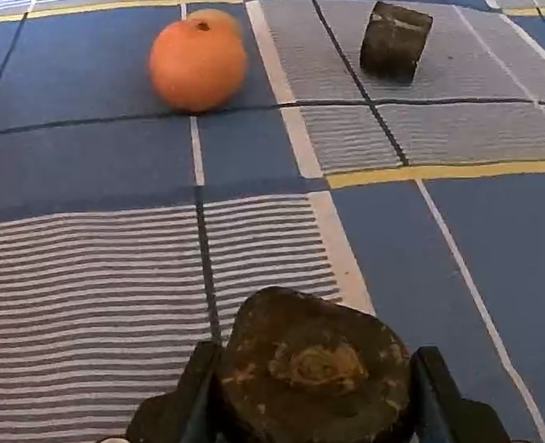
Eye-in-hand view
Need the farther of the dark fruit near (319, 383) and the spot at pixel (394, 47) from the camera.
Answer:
spot at pixel (394, 47)
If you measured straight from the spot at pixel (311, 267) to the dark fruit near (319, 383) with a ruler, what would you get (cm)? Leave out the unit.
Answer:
5.4
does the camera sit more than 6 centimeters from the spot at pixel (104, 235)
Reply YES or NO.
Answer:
YES
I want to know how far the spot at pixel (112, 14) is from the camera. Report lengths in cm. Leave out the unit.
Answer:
24.5
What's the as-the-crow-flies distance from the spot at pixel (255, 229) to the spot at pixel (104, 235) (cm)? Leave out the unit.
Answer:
4.8
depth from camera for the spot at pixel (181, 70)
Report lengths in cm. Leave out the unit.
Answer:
17.3
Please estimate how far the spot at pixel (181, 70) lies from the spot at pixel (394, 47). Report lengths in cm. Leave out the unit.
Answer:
9.3
